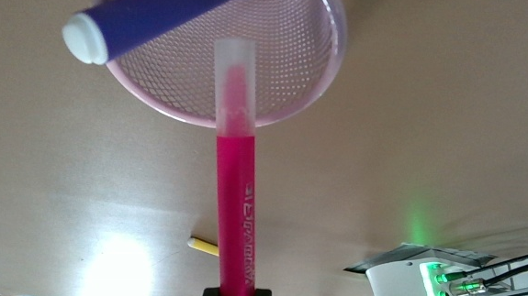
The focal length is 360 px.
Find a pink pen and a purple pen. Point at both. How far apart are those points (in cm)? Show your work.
Pink pen: pixel (235, 235), depth ≈ 13.6 cm
Purple pen: pixel (165, 8), depth ≈ 11.6 cm
Gap in the image plane ≈ 8.0 cm
Depth gap = 13.6 − 11.6 = 2.0 cm
Straight-line distance = √(gap in the image plane² + depth gap²) = √(8.0² + 2.0²) = 8.2 cm
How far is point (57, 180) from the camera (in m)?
0.424
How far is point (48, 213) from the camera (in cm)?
50.9
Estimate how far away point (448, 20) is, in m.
0.226
